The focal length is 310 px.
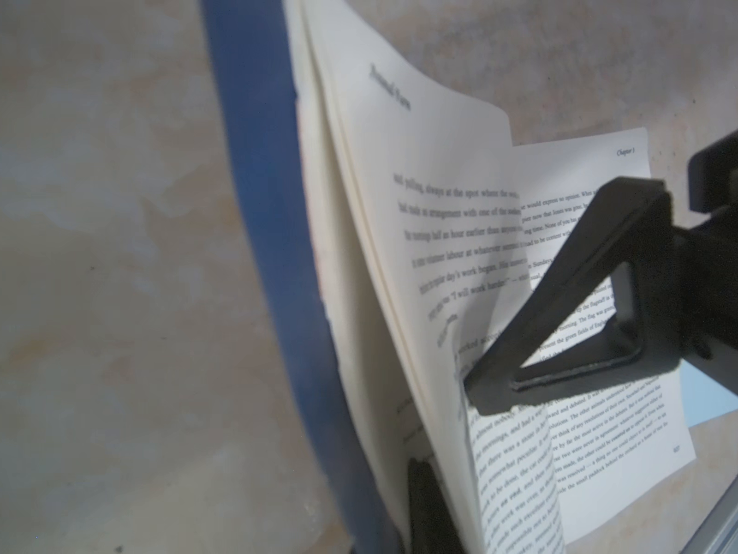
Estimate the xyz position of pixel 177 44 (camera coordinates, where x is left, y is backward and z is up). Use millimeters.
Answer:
(71, -121, 81)

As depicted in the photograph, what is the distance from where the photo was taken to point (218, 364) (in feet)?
0.414

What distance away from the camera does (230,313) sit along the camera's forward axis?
0.127m

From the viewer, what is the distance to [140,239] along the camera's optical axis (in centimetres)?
11.9

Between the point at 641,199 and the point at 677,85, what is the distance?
212 millimetres

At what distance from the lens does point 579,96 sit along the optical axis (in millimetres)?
175

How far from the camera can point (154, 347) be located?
0.394 ft

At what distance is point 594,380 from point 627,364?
12 mm

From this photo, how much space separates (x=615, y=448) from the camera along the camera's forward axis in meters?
0.181

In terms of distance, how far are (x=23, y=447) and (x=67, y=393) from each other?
0.019 m

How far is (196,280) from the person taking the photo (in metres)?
0.124

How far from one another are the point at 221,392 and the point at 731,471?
0.373 metres

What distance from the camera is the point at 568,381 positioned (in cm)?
9.6

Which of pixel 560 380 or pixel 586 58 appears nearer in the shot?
pixel 560 380

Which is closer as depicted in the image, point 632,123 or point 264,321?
point 264,321

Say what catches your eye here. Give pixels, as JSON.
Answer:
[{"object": "blue cover", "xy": [268, 240]}]

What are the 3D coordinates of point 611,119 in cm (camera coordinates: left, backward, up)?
(-15.0, -18.2, 9.1)

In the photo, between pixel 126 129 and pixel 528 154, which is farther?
pixel 528 154
